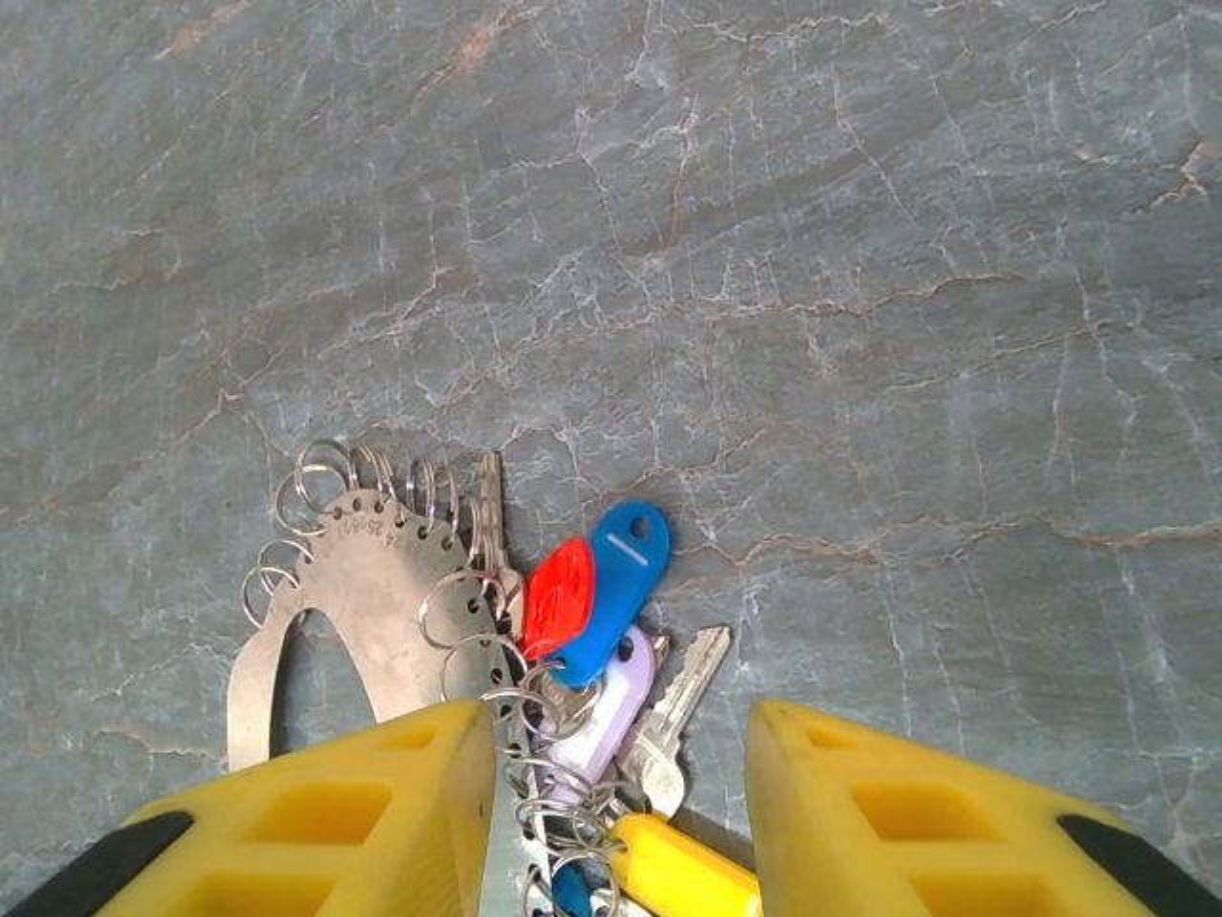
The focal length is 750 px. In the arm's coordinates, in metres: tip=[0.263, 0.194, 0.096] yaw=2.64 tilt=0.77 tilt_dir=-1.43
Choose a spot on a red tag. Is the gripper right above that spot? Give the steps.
Red tag: pixel (558, 597)
Going straight down, the gripper lands at: (809, 658)
Error right in the picture ≈ -0.055 m
Error up in the picture ≈ 0.012 m
Picture right, in the arm's axes = (cos(yaw), sin(yaw)) = (cos(2.64), sin(2.64)) = (-0.877, 0.481)
Picture up, in the arm's axes = (-sin(yaw), cos(yaw)) = (-0.481, -0.877)
Move = error right × picture right + error up × picture up = -0.055 × (-0.877, 0.481) + 0.012 × (-0.481, -0.877) = (0.042, -0.037) m
Target = tip + move = (0.263, 0.194) + (0.042, -0.037) = (0.305, 0.157) m
Length of the move = √(0.042² + (-0.037)²) = 0.056 m
Lined up (within 0.02 m)? 0.056 ≥ 0.02, so no
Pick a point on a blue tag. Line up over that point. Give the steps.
Blue tag: pixel (617, 558)
Going straight down, the gripper lands at: (809, 658)
Error right in the picture ≈ -0.042 m
Error up in the picture ≈ 0.021 m
Picture right, in the arm's axes = (cos(yaw), sin(yaw)) = (cos(2.64), sin(2.64)) = (-0.877, 0.481)
Picture up, in the arm's axes = (-sin(yaw), cos(yaw)) = (-0.481, -0.877)
Move = error right × picture right + error up × picture up = -0.042 × (-0.877, 0.481) + 0.021 × (-0.481, -0.877) = (0.027, -0.039) m
Target = tip + move = (0.263, 0.194) + (0.027, -0.039) = (0.290, 0.155) m
Length of the move = √(0.027² + (-0.039)²) = 0.047 m
Lined up to begin with (within 0.02 m)? 0.047 ≥ 0.02, so no
